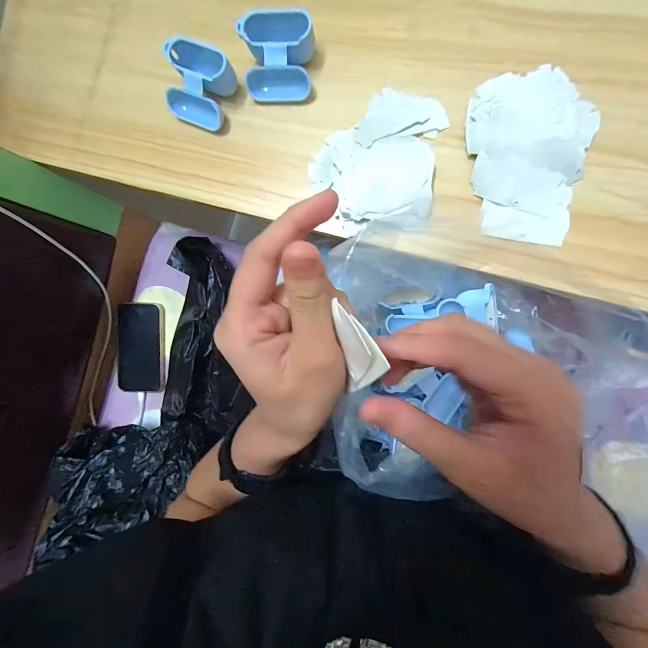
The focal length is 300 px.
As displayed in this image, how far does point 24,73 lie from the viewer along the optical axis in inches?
14.16

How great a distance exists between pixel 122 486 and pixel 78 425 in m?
0.14

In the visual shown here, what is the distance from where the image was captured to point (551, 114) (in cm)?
24.6

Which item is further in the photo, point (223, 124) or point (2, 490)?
point (2, 490)

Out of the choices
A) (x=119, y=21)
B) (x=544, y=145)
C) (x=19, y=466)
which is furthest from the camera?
(x=19, y=466)

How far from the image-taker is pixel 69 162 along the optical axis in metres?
0.36

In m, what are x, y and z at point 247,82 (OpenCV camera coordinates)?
(-0.075, -0.237, 0.298)

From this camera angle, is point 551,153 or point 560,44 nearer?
point 551,153

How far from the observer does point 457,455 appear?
0.13 meters

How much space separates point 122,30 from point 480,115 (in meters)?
0.41

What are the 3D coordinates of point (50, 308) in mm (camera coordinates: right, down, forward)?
(-347, -20, 384)

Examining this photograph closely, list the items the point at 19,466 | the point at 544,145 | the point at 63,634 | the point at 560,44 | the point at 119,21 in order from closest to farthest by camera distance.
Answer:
the point at 63,634
the point at 544,145
the point at 560,44
the point at 119,21
the point at 19,466

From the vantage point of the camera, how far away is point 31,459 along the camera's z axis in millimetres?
401

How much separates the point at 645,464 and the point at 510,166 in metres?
0.46

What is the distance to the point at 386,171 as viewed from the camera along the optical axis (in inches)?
10.87

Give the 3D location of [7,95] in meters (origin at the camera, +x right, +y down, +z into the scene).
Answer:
(-0.383, -0.276, 0.366)

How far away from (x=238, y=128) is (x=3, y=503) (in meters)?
0.53

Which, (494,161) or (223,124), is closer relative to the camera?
(494,161)

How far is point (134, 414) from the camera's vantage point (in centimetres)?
51.0

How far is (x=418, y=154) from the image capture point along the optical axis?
27.1cm

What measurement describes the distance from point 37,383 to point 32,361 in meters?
0.04

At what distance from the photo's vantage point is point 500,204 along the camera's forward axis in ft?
0.89
